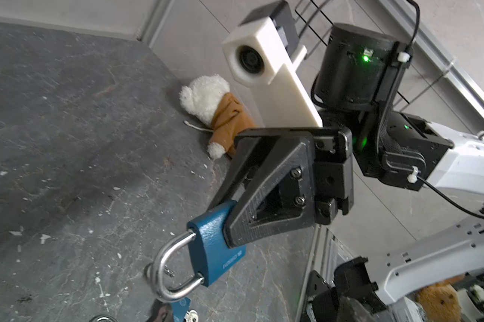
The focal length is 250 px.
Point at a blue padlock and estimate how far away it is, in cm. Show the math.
Location: (214, 258)
Endpoints: (182, 233), (220, 276)
Size in the image = √((220 - 182)² + (276 - 233)²) = 57 px
True size ≈ 3.3 cm
Depth = focal length · true size / size in the image = 250 · 3.3 / 57 = 14.5 cm
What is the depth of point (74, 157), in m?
0.36
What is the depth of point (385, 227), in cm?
72.1
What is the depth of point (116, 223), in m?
0.35
